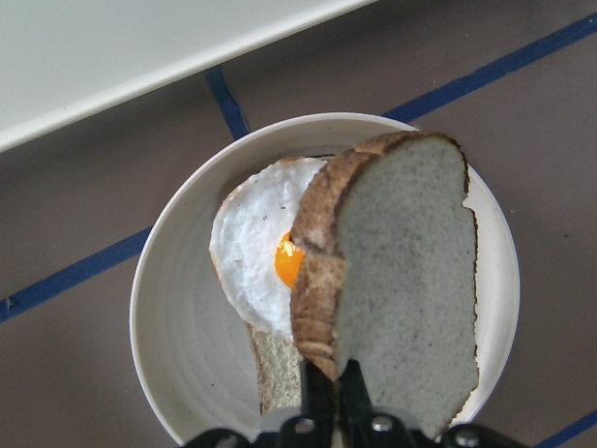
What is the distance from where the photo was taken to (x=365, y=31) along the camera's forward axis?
22.9 centimetres

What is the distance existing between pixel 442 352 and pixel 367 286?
0.055 m

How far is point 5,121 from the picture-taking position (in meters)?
0.204

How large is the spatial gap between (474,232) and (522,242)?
110mm

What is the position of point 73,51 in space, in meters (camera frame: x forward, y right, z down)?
(0.205, -0.103, -0.079)

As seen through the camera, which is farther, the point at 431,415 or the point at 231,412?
the point at 231,412

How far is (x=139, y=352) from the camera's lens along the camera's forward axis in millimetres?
206

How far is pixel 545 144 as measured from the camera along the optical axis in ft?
0.847

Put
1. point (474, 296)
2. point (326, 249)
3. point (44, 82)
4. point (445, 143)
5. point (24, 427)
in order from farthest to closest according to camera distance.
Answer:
point (24, 427) > point (44, 82) > point (474, 296) > point (445, 143) > point (326, 249)

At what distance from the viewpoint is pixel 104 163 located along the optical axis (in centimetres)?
21.7

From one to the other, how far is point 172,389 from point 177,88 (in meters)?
0.147

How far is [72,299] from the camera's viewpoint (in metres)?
0.224

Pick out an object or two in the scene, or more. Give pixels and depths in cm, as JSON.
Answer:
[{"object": "bread", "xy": [401, 284], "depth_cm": 15.3}]

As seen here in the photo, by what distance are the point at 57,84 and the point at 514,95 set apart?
235 mm

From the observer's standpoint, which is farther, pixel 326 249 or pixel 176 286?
pixel 176 286

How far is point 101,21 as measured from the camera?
8.10 inches

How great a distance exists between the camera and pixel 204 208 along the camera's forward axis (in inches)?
8.29

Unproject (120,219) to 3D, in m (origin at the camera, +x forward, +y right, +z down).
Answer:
(0.222, -0.088, -0.002)
